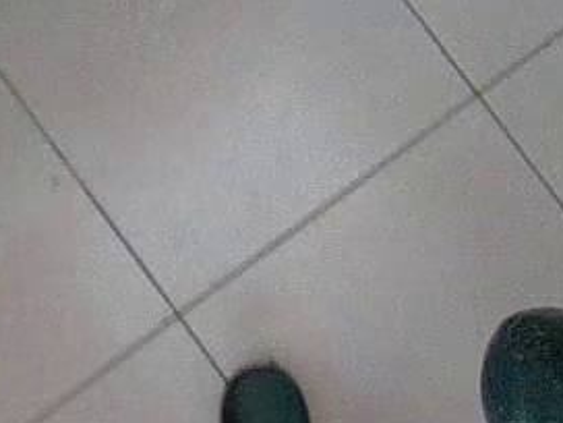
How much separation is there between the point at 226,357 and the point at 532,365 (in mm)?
588

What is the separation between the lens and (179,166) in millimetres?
680

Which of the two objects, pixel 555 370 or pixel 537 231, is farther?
pixel 537 231

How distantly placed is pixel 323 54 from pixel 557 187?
0.698ft

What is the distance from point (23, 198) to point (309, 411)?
29.4cm

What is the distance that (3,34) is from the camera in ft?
2.240

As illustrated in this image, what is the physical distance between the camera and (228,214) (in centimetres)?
67.9

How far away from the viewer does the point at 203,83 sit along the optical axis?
685 millimetres

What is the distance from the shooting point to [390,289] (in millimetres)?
679

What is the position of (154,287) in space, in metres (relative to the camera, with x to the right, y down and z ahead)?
(-0.106, 0.062, 0.673)

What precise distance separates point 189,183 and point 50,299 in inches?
5.90

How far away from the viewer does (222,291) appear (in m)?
0.676

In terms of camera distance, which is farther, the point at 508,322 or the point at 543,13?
the point at 543,13

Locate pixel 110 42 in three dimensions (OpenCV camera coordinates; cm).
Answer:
(-14.2, -13.8, 68.5)

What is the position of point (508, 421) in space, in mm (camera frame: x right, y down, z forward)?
(27, 25, 100)

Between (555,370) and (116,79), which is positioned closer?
(555,370)

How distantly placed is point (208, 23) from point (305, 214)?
0.569 feet

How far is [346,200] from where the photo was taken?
0.683 m

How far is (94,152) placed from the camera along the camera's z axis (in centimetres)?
67.9

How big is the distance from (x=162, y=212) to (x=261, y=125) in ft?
0.350

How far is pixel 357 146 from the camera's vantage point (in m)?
0.686
